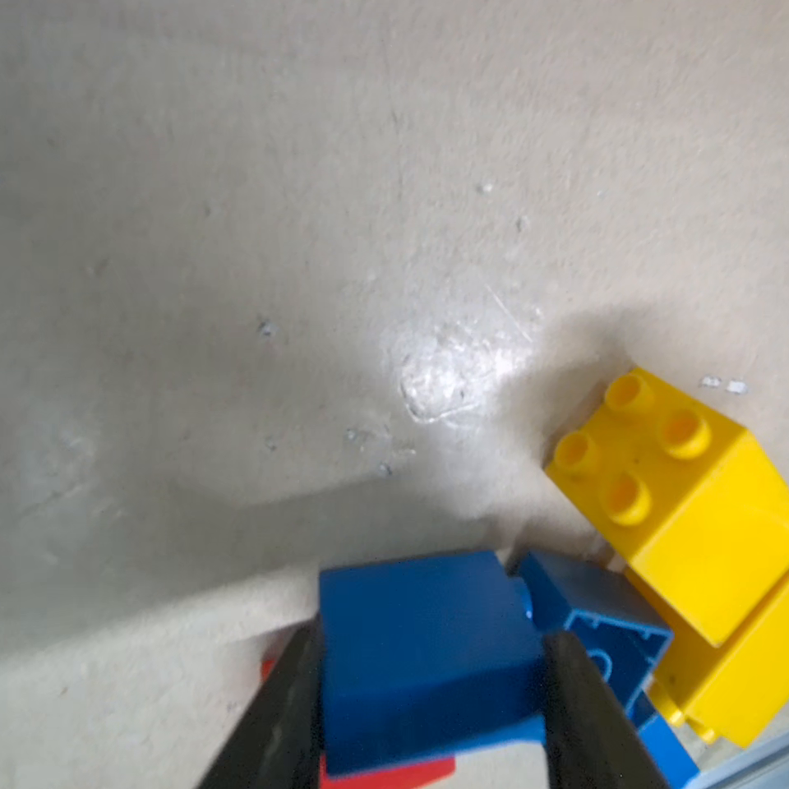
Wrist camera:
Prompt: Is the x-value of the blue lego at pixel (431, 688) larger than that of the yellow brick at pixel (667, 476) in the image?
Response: no

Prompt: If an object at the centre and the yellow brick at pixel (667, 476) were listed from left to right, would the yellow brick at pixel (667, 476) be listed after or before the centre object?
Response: after

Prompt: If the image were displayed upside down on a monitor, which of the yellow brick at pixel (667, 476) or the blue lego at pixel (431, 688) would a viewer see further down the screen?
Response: the yellow brick

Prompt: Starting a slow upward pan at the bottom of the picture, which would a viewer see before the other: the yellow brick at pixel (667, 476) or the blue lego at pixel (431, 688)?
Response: the blue lego

